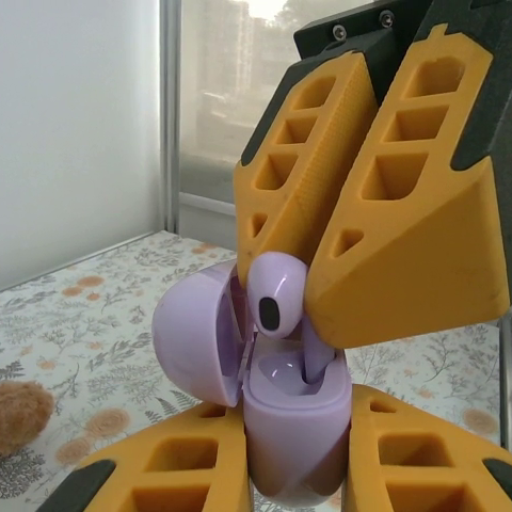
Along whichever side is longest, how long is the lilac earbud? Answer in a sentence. I'd put the lilac earbud at 1.5 centimetres.
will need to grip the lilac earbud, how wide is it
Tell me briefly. 1.0 centimetres or so.
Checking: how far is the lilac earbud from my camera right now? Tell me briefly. 7.3 centimetres or so.
